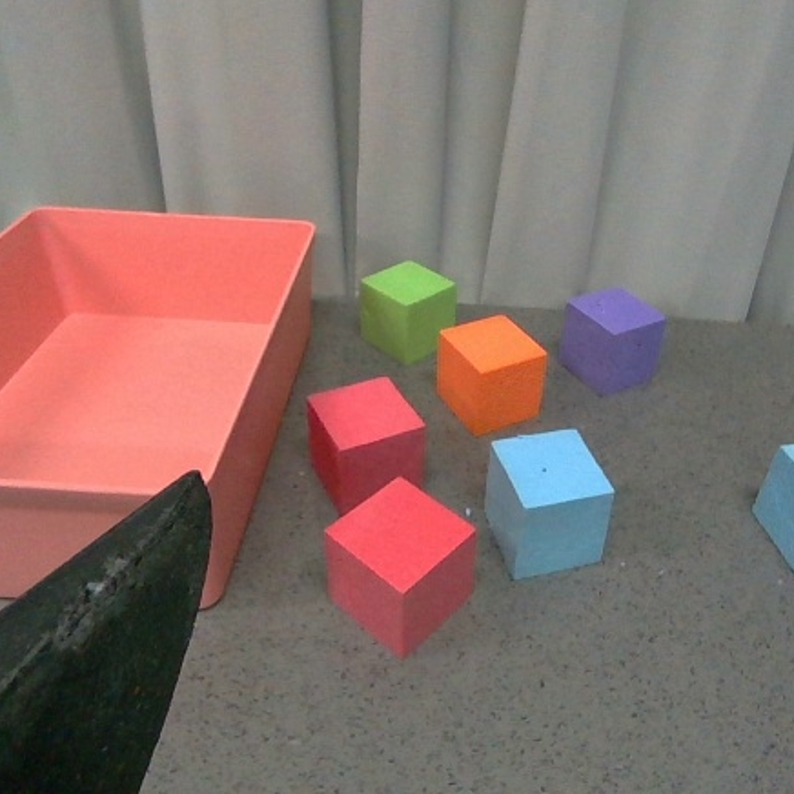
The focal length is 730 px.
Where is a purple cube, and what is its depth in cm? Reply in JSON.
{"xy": [610, 343], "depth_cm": 57.9}
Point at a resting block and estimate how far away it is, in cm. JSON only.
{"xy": [366, 434], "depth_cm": 45.6}
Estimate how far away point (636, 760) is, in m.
0.352
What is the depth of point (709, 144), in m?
0.630
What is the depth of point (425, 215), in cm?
67.4
